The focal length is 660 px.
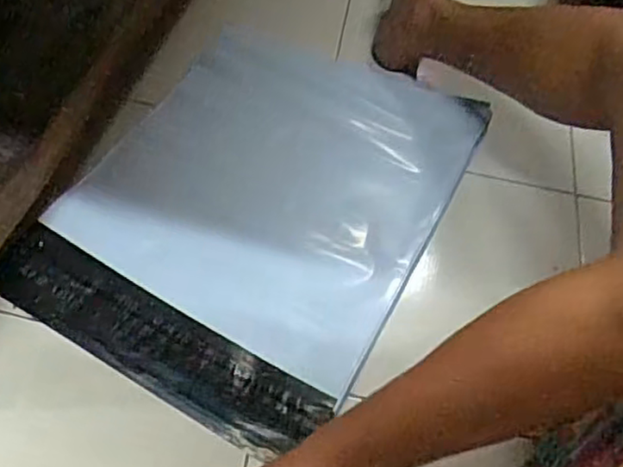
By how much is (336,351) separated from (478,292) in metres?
0.167

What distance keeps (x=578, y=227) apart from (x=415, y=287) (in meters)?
0.221

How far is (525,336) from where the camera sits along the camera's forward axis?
1.327 ft

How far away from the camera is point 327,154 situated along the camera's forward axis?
0.758m

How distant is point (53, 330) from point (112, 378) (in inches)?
2.89

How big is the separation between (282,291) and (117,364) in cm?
17.3

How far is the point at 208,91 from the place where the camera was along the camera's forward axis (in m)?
0.758

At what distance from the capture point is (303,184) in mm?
738

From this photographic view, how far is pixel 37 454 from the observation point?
53.9 centimetres

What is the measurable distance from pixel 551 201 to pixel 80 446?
1.858ft

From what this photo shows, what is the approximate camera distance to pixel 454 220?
0.738 metres

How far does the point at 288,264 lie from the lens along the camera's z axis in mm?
679

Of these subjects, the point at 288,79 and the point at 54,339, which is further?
the point at 288,79

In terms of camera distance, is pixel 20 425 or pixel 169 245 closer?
pixel 20 425

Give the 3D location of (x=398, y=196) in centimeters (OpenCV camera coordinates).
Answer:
(9.4, -4.2, 74.6)

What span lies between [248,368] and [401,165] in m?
0.305

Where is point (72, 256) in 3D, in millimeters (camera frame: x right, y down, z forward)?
(-230, 22, 618)

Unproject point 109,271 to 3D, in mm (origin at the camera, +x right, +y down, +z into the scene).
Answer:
(-195, 37, 621)

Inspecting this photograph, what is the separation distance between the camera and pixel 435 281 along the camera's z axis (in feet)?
2.262

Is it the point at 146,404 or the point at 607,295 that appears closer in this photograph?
the point at 607,295

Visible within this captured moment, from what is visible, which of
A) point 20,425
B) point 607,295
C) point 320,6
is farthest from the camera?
point 320,6

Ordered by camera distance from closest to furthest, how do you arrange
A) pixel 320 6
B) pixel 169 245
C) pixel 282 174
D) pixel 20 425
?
1. pixel 20 425
2. pixel 169 245
3. pixel 282 174
4. pixel 320 6

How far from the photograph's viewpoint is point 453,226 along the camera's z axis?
2.411 feet
